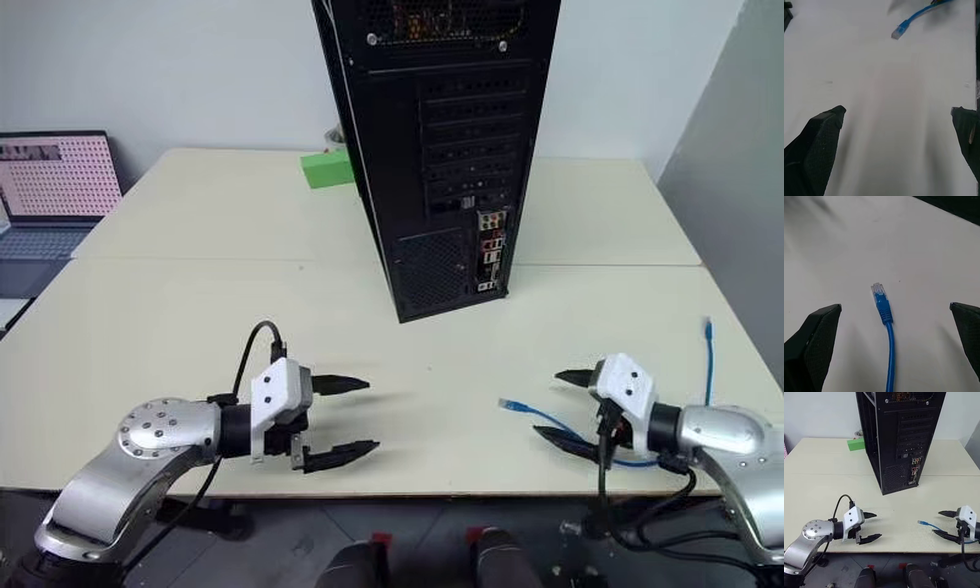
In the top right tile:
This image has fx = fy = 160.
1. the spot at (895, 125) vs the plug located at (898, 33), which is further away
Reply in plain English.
Ranking the spot at (895, 125) and the plug located at (898, 33) by depth, the farther comes out as the plug located at (898, 33).
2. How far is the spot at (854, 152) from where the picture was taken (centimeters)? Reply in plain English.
The camera sees the spot at (854, 152) at a depth of 14.8 cm.
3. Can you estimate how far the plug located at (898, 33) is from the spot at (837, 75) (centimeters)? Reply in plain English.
Between the spot at (837, 75) and the plug located at (898, 33), the distance is 10.7 cm.
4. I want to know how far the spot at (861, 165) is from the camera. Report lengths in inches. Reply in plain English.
Relative to the camera, the spot at (861, 165) sits at a depth of 5.6 in.
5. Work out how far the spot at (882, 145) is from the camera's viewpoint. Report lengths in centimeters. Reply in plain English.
From the lens, the spot at (882, 145) is about 15.0 cm away.
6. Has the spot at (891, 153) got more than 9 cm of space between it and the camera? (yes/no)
Yes.
